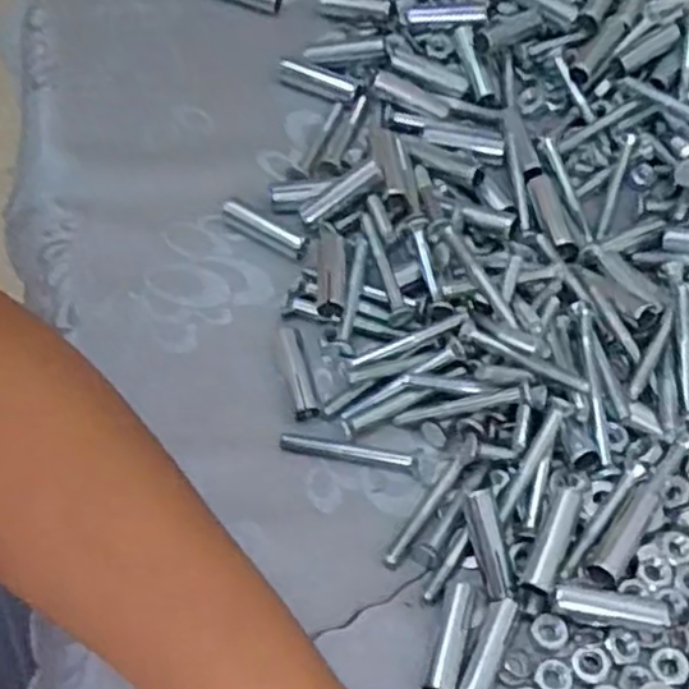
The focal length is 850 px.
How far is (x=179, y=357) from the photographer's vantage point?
0.349 meters

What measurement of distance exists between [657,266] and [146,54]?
0.887ft

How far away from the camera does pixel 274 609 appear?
0.793 feet

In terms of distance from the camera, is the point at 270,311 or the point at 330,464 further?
the point at 270,311

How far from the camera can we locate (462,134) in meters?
0.426

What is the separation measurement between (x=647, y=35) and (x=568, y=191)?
97mm

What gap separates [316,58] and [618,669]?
12.41 inches

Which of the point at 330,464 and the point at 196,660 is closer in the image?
the point at 196,660

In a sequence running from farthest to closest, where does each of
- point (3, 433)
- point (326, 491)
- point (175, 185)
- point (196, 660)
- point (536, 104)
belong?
point (536, 104) > point (175, 185) > point (326, 491) > point (3, 433) > point (196, 660)

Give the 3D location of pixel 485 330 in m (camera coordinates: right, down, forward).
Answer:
(0.056, -0.005, 0.338)

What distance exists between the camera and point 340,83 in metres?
0.432

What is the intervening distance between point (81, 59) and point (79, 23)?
0.020 metres

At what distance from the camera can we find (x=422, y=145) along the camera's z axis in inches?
16.43

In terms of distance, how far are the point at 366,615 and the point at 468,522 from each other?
0.169 feet

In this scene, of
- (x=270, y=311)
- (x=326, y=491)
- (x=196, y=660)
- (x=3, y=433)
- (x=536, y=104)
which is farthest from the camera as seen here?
(x=536, y=104)

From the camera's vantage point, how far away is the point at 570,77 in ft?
1.407

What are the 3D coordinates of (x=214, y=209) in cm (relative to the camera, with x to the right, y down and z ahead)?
(-5.8, -5.9, 38.8)

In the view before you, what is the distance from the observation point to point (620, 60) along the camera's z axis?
432 mm

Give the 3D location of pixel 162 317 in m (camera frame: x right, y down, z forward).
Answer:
(-0.075, -0.010, 0.357)

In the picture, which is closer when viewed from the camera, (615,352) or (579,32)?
(615,352)

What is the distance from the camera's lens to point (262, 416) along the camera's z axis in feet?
1.095

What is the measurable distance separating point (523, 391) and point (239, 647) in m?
0.151

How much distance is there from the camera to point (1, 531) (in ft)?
0.843
